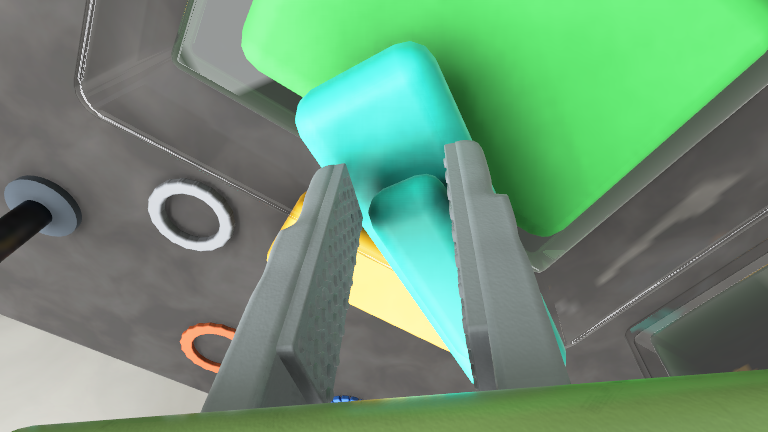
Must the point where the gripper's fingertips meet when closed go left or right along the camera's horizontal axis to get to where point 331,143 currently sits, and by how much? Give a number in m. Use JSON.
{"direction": "left", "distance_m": 0.024}

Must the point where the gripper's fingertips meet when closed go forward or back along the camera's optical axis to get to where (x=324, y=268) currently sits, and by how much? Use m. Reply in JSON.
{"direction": "back", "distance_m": 0.049}

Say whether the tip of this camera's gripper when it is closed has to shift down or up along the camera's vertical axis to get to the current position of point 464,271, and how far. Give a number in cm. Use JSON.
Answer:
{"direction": "down", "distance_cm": 2.9}

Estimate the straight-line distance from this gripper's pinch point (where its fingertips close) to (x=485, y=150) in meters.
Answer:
0.056

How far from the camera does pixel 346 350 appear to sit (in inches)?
15.47

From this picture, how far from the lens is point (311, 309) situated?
8.4 cm

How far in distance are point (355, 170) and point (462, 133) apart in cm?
3.8

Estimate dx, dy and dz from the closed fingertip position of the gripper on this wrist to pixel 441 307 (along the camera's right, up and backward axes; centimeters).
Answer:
(1.5, -5.2, -1.1)

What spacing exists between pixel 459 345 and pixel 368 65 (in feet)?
0.370

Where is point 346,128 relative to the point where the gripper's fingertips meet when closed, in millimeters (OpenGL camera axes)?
(-18, 10, 11)

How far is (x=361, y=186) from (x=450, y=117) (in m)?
0.038

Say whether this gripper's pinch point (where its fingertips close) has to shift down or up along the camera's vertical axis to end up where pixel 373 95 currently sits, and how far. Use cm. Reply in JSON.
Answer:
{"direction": "up", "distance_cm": 1.9}

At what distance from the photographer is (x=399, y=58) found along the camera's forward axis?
0.409 feet

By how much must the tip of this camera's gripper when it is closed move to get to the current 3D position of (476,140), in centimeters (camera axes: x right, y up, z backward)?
(3.4, 1.5, -3.7)

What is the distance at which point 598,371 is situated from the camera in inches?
15.02

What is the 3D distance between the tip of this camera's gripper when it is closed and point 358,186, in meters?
0.017

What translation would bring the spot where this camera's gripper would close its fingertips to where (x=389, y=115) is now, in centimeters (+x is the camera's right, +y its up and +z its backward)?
(-0.5, 1.3, 1.4)

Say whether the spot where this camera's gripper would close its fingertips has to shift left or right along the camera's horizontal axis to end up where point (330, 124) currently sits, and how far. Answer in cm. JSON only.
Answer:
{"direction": "left", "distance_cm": 2.3}

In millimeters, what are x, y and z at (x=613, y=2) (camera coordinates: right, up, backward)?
(81, 76, -148)

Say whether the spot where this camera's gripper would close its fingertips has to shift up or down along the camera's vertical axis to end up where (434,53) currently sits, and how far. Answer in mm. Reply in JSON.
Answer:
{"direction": "up", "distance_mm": 45}
